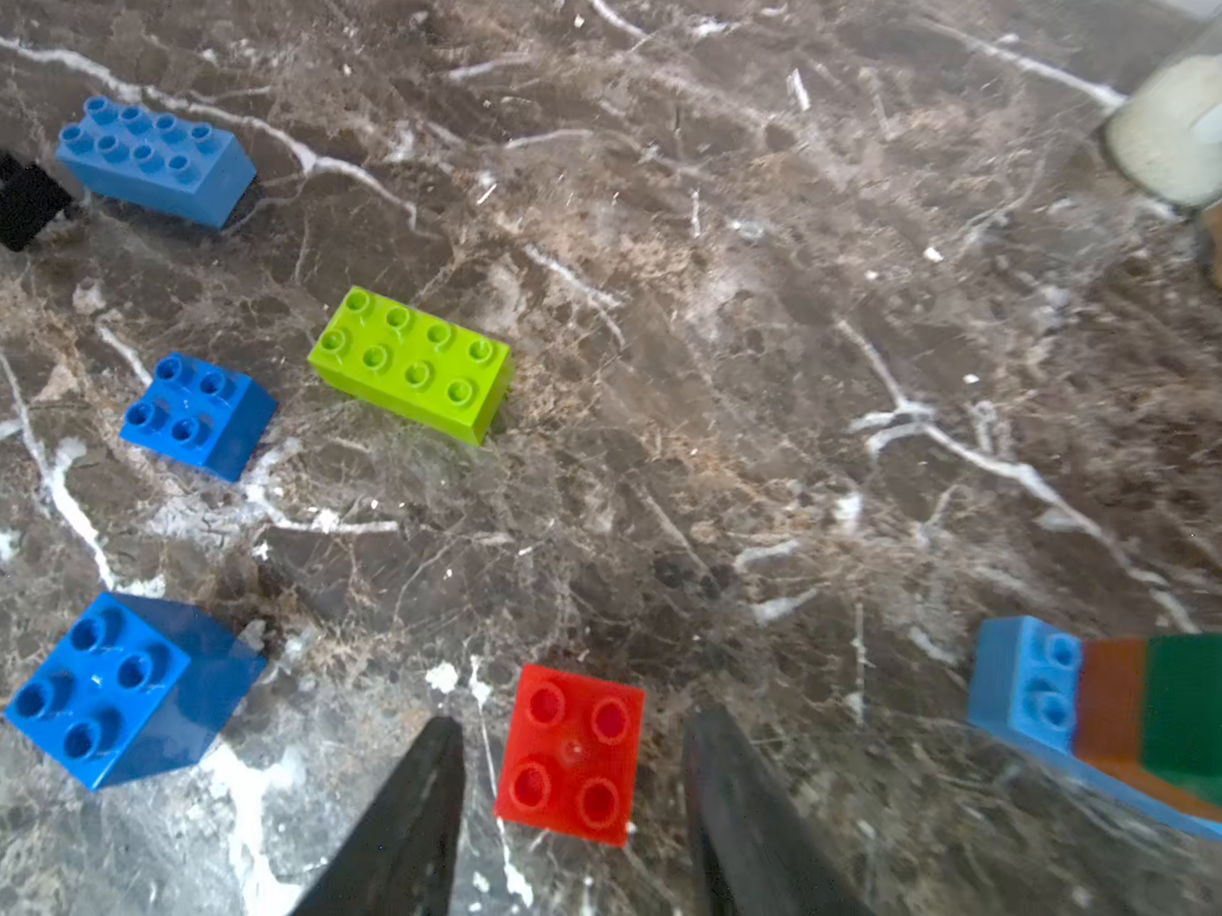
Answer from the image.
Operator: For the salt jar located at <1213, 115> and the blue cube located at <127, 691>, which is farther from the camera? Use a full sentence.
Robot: Between the salt jar located at <1213, 115> and the blue cube located at <127, 691>, the object deeper in the scene is the salt jar.
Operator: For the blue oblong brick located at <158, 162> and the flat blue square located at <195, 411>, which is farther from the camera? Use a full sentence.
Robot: Between the blue oblong brick located at <158, 162> and the flat blue square located at <195, 411>, the object deeper in the scene is the blue oblong brick.
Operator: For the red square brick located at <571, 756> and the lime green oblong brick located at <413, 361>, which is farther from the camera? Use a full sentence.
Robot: Between the red square brick located at <571, 756> and the lime green oblong brick located at <413, 361>, the object deeper in the scene is the lime green oblong brick.
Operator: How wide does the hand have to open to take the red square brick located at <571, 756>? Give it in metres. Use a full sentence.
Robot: Width-wise, the red square brick located at <571, 756> comes in at 0.032 m.
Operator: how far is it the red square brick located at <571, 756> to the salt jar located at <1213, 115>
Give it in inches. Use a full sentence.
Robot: As the crow flies, the red square brick located at <571, 756> to the salt jar located at <1213, 115> is 13.6 in.
